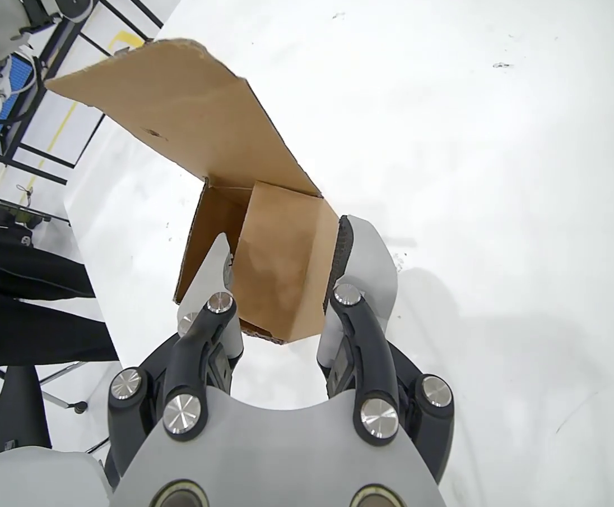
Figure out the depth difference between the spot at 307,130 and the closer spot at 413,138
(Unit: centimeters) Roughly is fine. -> 5 centimetres.
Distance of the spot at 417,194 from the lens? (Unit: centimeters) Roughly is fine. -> 20 centimetres.
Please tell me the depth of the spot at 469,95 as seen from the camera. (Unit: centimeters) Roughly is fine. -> 19 centimetres.
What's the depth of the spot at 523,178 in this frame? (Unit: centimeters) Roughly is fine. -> 17 centimetres.
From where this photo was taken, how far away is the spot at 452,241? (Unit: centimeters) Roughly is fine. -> 18 centimetres.
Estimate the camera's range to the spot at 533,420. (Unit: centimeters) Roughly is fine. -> 15 centimetres.
